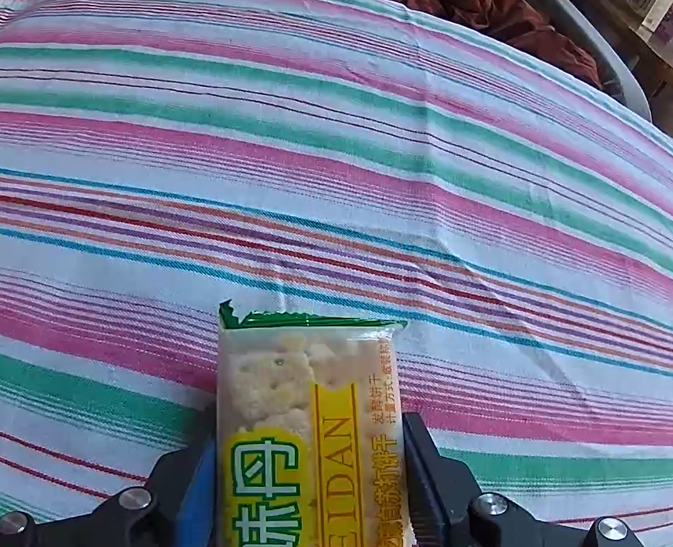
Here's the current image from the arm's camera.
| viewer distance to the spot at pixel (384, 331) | 11.7 cm |
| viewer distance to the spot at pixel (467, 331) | 15.5 cm |
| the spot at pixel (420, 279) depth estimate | 16.1 cm |
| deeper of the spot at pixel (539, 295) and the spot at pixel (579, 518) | The spot at pixel (539, 295) |
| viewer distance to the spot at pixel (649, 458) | 14.4 cm |
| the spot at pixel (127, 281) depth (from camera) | 13.1 cm |
